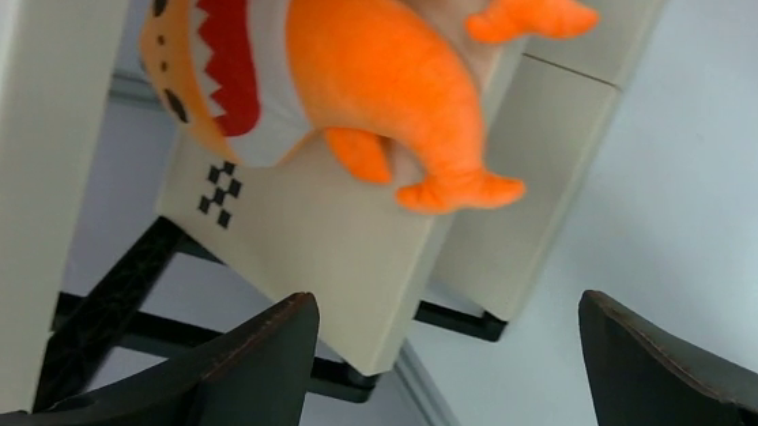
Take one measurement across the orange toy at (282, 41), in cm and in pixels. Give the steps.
Actual span ≈ 17.2 cm
Edge pixels: (153, 6), (477, 94)
Span in pixels = √((477 - 153)² + (94 - 6)²) = 336 px
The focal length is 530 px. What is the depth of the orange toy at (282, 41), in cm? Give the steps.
Distance from the camera = focal length × actual span / span in pixels = 530 × 17.2 / 336 = 27.1 cm
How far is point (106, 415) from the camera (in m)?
0.066
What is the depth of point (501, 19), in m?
0.243
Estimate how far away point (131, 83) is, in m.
0.624
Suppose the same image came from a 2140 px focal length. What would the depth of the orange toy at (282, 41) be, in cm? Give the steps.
Distance from the camera = focal length × actual span / span in pixels = 2140 × 17.2 / 336 = 109.5 cm
